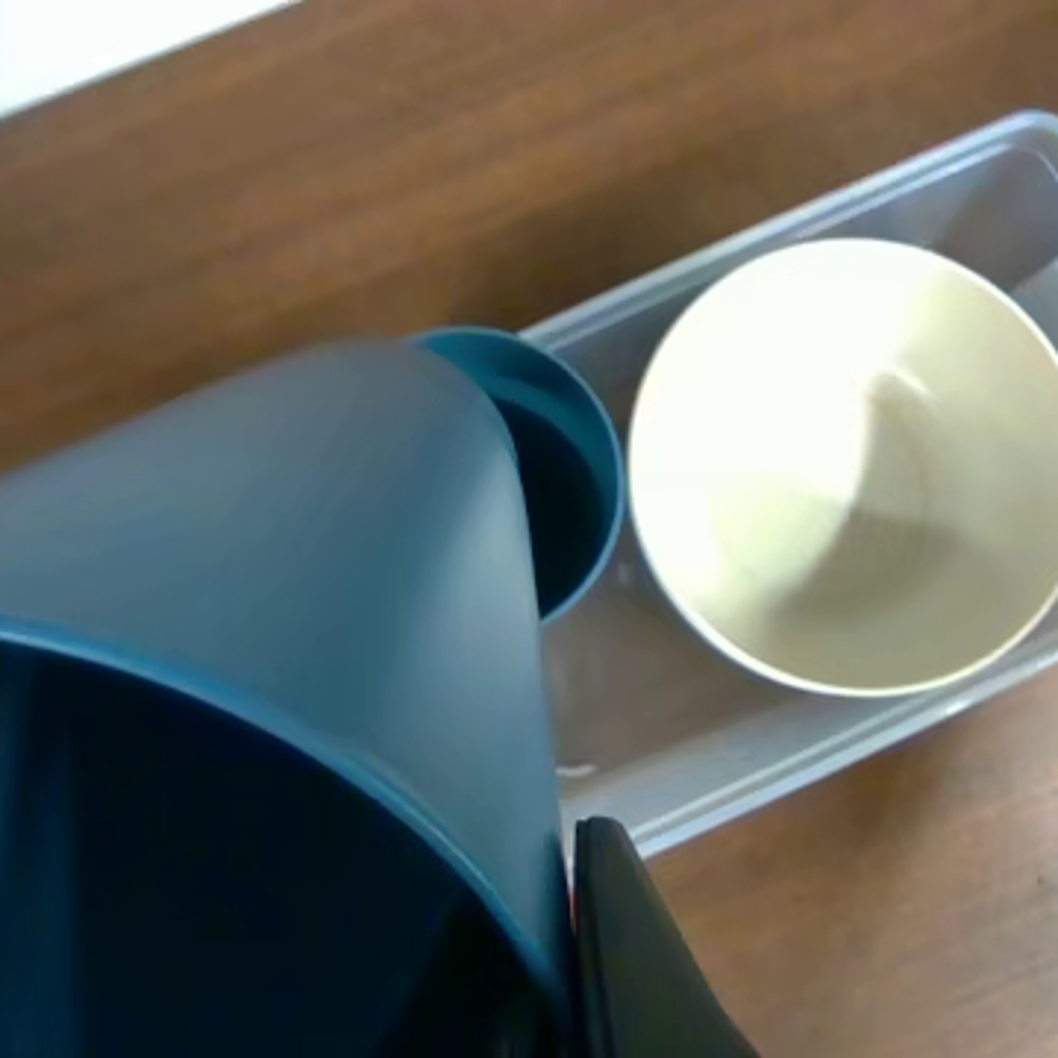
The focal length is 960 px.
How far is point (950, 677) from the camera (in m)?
0.329
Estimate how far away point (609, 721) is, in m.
0.429
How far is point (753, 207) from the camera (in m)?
0.455
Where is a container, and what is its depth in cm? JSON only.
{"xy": [689, 739], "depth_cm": 42.6}
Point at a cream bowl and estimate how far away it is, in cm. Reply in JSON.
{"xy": [865, 459], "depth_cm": 40.8}
